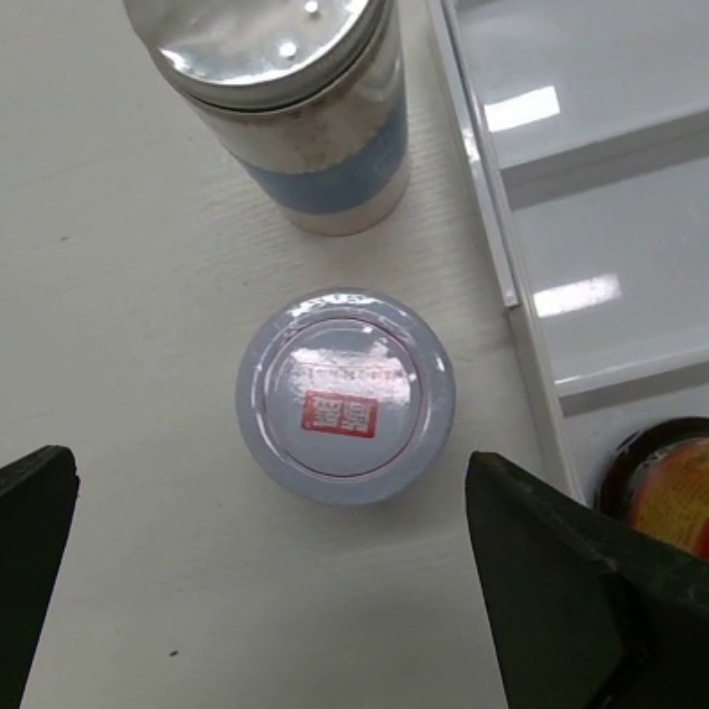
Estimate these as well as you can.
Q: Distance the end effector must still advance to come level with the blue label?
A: 4.3in along the approach axis.
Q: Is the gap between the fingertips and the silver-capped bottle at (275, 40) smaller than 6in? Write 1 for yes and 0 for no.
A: 1
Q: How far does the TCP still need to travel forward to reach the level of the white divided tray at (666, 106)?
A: Roughly 6.5in.
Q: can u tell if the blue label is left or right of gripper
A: Right, judging by the image.
